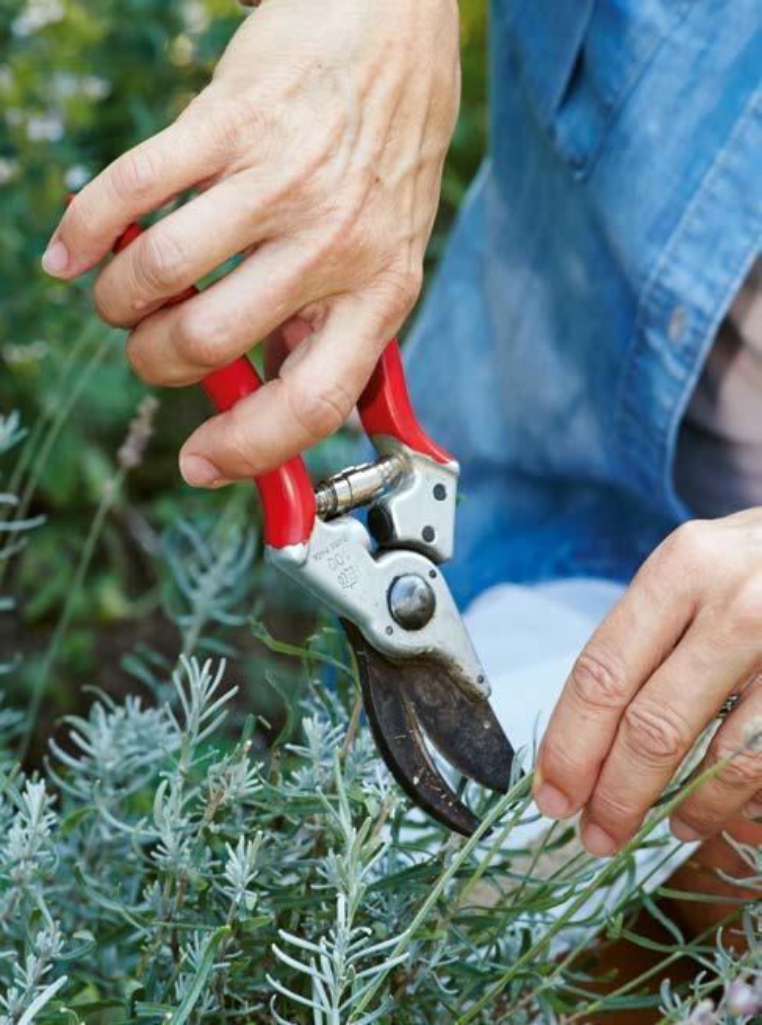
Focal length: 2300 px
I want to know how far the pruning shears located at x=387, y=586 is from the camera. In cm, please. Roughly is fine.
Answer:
68
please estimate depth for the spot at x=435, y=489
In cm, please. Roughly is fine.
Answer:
70
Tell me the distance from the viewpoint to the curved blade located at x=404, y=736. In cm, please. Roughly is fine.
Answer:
67
